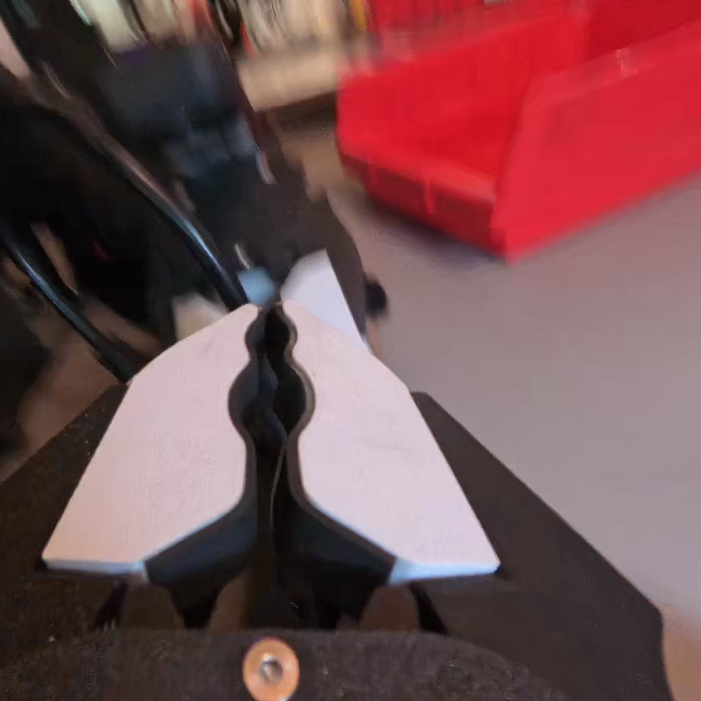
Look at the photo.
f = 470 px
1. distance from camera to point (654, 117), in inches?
12.8 in from the camera.
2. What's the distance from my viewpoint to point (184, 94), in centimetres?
Its depth is about 13.6 cm.
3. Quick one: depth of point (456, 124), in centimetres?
I'd say 48.5 cm.
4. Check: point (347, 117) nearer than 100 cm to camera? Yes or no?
yes
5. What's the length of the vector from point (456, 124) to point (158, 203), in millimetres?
I'd say 410 mm.
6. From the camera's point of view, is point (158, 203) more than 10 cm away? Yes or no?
yes
